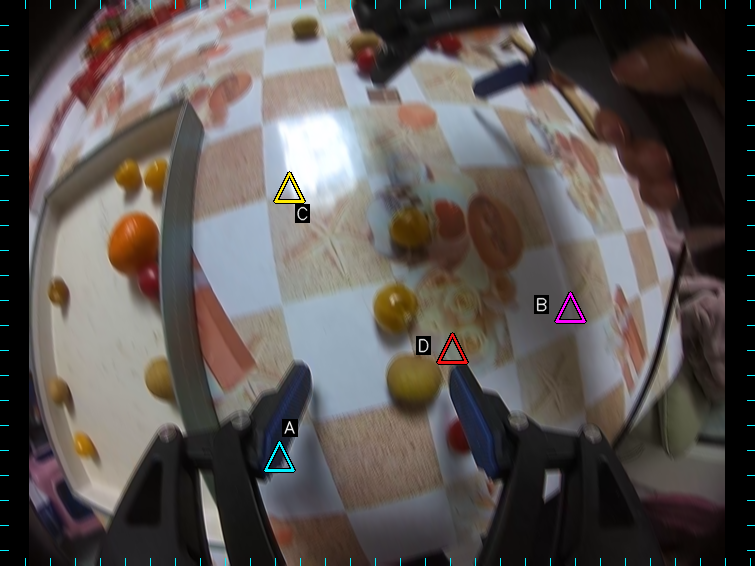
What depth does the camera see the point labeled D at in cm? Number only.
14.9

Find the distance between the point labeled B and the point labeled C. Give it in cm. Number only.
21.2

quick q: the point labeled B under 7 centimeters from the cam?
No

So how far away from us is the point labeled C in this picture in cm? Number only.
14.9

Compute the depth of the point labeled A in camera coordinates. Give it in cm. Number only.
7.2

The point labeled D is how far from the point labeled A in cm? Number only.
10.9

